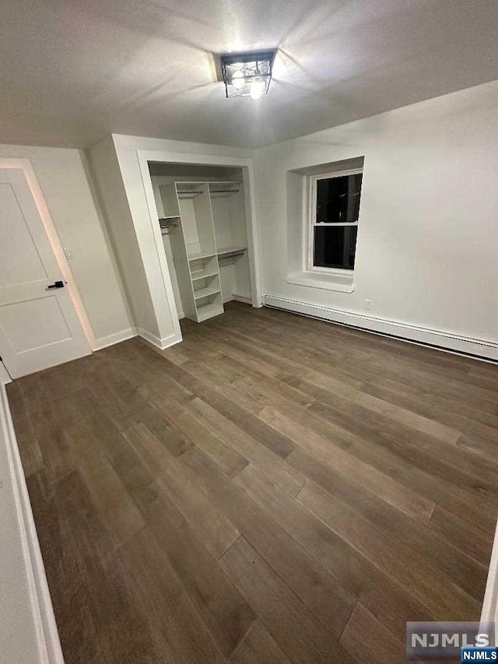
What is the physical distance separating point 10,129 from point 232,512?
3.42 m

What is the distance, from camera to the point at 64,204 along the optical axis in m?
2.93

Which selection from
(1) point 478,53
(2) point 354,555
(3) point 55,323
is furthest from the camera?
(3) point 55,323

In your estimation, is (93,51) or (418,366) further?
(418,366)

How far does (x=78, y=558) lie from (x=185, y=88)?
286 cm

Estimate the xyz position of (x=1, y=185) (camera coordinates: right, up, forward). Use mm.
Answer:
(-2464, 1459, 2525)

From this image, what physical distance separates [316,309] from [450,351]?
166 centimetres

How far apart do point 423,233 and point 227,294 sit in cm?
323

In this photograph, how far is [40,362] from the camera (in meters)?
3.05

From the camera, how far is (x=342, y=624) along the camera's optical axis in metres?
1.01

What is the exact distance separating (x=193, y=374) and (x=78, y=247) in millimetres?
2159

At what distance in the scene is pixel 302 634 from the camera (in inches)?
39.0

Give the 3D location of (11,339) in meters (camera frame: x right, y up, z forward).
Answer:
(-2.67, -0.08, 2.84)

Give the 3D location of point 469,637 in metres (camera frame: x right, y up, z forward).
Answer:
(0.83, -1.16, 0.96)

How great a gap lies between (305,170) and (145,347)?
3217 millimetres

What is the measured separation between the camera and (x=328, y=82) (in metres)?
1.79

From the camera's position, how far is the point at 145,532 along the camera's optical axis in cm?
137

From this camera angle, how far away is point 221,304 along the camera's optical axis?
4.38m

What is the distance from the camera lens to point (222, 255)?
446 centimetres

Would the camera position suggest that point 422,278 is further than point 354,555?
Yes

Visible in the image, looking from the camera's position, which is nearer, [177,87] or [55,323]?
[177,87]

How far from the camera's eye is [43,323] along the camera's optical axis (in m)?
3.01

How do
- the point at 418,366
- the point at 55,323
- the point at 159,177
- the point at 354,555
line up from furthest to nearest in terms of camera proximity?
the point at 159,177, the point at 55,323, the point at 418,366, the point at 354,555
